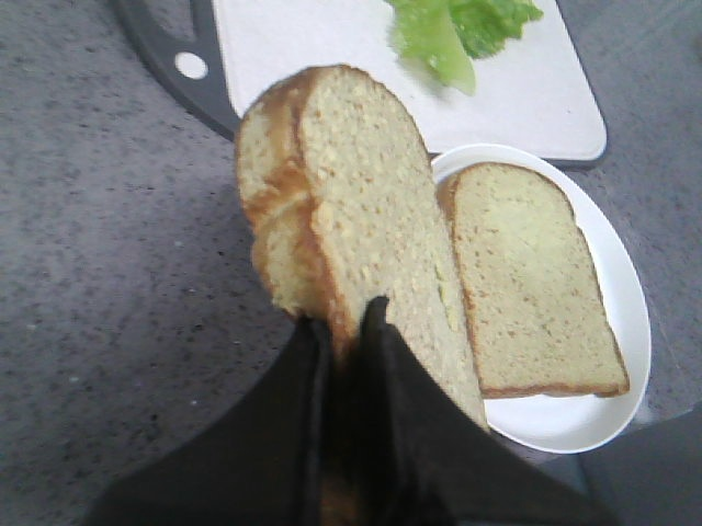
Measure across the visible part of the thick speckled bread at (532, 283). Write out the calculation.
Physical size ~ 14.0 cm
Endpoints: (506, 165), (557, 394)
Apparent size = sqrt((557 - 506)**2 + (394 - 165)**2) = 235 px
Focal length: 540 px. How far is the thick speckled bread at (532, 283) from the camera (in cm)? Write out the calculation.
Distance from the camera = focal length * physical size / apparent size = 540 * 14.0 / 235 = 32.2 cm
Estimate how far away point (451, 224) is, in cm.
30.6
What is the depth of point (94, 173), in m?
0.251
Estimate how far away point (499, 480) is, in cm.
6.4
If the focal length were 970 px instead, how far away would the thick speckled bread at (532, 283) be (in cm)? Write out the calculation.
Distance from the camera = focal length * physical size / apparent size = 970 * 14.0 / 235 = 57.8 cm
